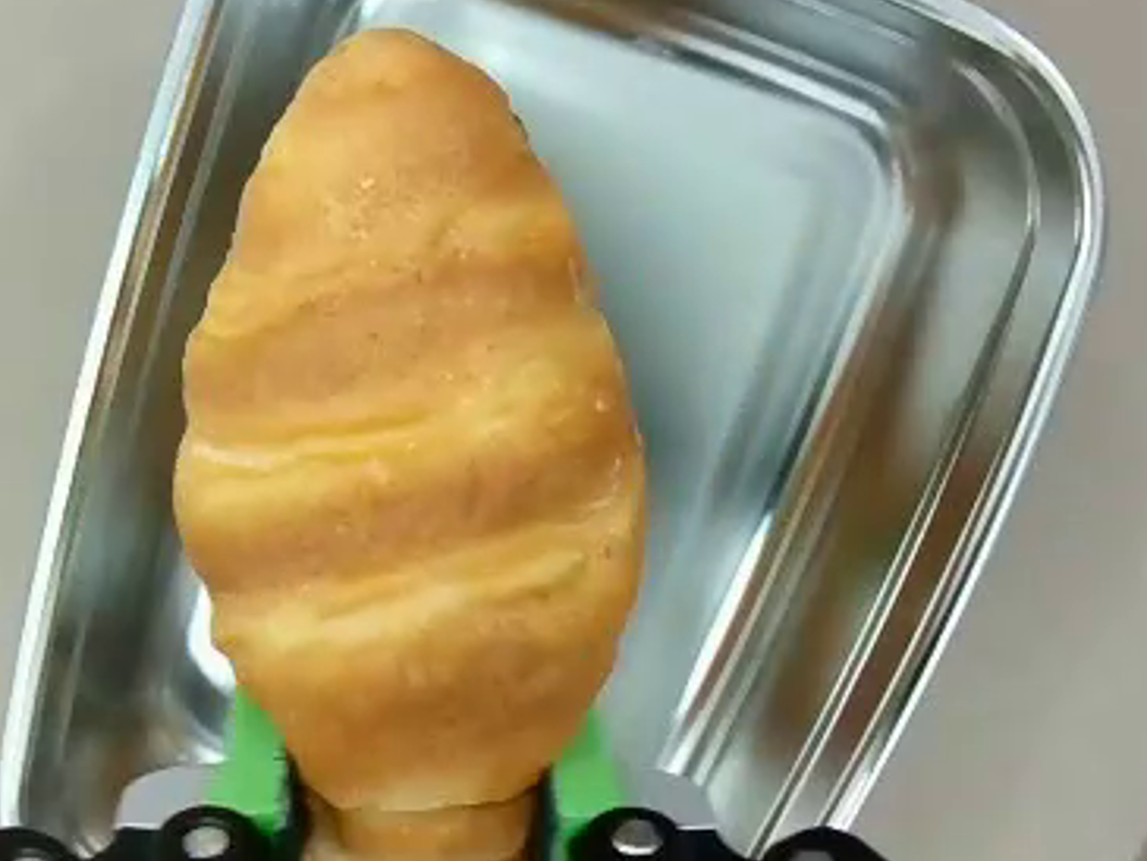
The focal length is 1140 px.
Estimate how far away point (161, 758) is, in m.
0.213
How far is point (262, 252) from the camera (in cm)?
11.7
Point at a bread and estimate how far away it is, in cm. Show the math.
Pixel: (413, 472)
Edges: (178, 493), (642, 531)
Size in the image = √((642 - 178)² + (531 - 493)²) = 466 px
Real size ≈ 4.9 cm
Distance from the camera = focal length · real size / size in the image = 1140 · 4.9 / 466 = 12.0 cm
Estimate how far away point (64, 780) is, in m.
0.181
